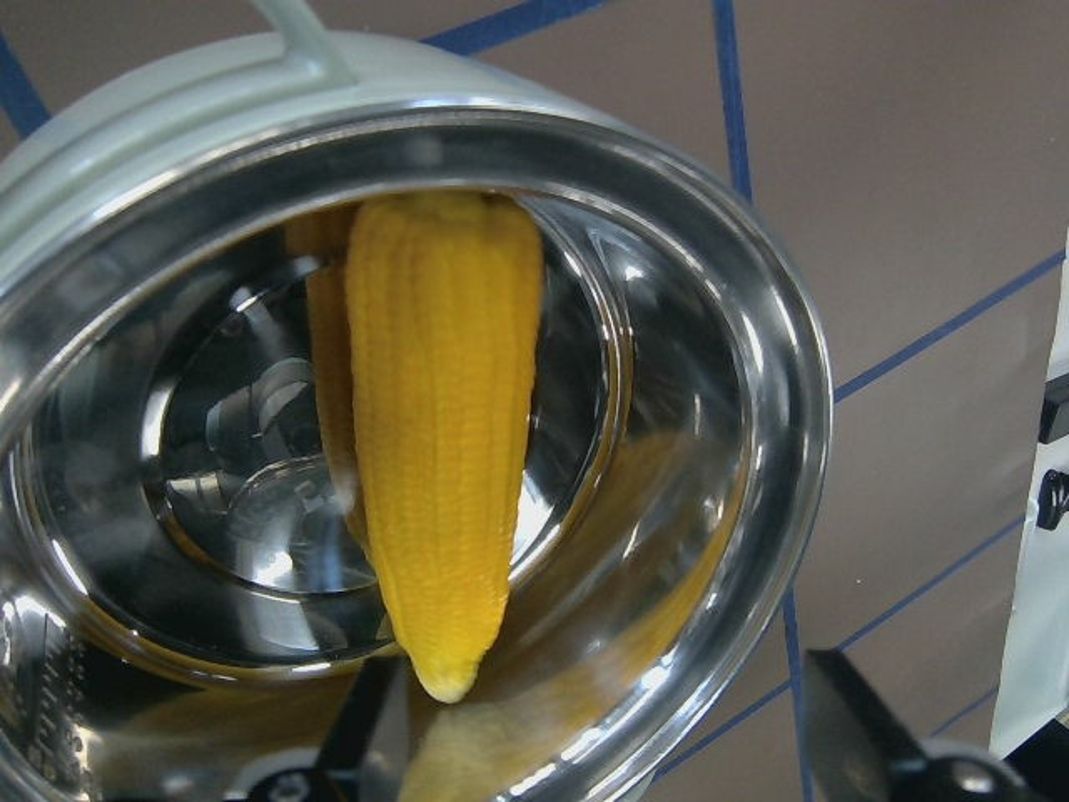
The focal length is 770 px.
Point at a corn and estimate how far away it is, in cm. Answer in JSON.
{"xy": [443, 266], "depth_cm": 19.6}
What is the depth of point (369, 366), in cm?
21.4
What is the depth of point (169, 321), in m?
0.221
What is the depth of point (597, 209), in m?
0.172
